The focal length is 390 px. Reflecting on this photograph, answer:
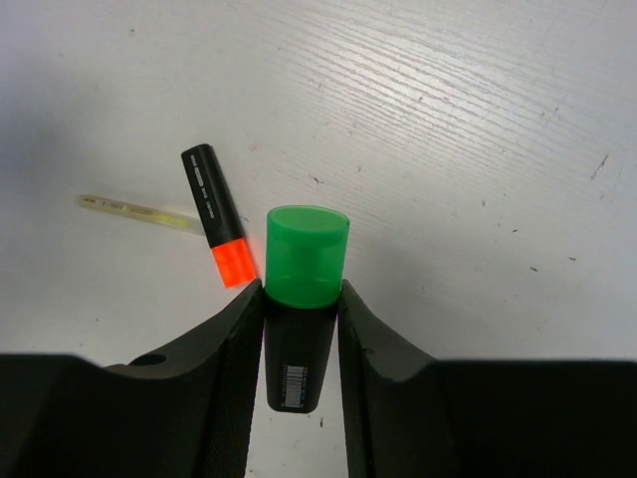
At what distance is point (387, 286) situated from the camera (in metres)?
0.270

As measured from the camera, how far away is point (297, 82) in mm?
261

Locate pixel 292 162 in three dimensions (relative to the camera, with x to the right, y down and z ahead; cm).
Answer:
(-1.9, -5.7, 27.2)

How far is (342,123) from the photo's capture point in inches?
10.16

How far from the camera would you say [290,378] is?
0.159 meters

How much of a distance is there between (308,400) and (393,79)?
19.5 centimetres

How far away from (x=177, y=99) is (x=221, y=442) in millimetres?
273

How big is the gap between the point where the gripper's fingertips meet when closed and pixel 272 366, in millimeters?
34

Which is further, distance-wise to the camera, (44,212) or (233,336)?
(44,212)

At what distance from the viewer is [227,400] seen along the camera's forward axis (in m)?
0.077

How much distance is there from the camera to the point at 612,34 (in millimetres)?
211

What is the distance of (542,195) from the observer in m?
0.234

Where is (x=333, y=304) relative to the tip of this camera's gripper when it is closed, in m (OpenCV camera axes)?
(0.012, 0.004, -0.010)

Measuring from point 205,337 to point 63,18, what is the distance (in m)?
0.337

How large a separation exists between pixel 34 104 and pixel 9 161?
6.0cm

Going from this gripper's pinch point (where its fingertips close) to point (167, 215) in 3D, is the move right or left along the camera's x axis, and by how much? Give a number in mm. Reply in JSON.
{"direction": "left", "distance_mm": 111}

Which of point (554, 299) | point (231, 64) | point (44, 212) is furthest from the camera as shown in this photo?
point (44, 212)

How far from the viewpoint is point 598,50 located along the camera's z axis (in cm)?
21.4

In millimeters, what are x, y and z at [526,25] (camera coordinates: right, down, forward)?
(119, -126, 221)

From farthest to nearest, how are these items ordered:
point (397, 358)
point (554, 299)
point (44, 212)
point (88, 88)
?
point (44, 212)
point (88, 88)
point (554, 299)
point (397, 358)

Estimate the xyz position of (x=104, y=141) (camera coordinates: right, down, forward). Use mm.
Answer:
(-173, -83, 311)

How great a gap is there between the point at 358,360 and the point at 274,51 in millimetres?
244

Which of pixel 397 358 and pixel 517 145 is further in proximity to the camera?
pixel 517 145

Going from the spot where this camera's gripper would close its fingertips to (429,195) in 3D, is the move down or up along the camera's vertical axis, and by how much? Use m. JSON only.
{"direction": "up", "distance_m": 0.048}

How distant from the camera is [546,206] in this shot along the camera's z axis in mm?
234

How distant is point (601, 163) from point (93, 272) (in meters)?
0.386

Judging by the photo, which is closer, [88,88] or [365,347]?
[365,347]
